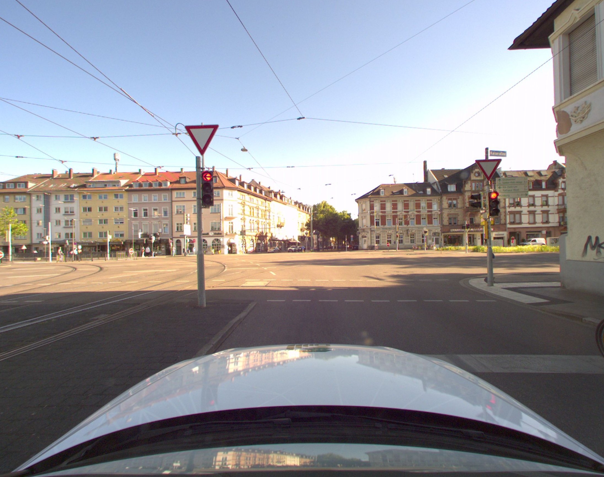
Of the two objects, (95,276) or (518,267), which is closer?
(95,276)

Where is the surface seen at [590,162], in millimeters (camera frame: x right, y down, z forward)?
(7378, -1897, 6768)

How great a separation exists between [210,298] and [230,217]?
53.3m

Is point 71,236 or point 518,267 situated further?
point 71,236

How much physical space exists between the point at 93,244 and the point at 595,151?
238ft

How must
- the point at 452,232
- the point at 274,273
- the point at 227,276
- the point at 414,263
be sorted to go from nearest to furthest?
the point at 227,276
the point at 274,273
the point at 414,263
the point at 452,232

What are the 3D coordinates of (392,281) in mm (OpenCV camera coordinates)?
(3500, 1626, 10197)

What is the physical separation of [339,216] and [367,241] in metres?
14.7

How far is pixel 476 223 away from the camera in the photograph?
5530 cm

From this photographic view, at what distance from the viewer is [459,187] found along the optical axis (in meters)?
57.5

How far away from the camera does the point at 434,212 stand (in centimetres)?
5674

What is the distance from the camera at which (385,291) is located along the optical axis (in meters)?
8.28

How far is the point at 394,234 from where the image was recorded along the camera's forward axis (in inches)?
2248

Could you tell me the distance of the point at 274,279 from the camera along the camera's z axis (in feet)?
35.8

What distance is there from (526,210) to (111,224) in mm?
89256

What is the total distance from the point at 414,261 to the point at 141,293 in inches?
696

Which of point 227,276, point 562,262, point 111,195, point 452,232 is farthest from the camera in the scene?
point 111,195

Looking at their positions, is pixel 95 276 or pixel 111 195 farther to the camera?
pixel 111 195

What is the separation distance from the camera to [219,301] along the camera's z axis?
6831 mm

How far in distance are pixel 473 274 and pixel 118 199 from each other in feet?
223

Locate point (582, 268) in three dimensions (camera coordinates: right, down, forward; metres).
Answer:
(7.45, 0.79, 7.02)

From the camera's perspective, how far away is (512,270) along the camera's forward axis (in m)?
13.4

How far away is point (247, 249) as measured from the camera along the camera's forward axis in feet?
208
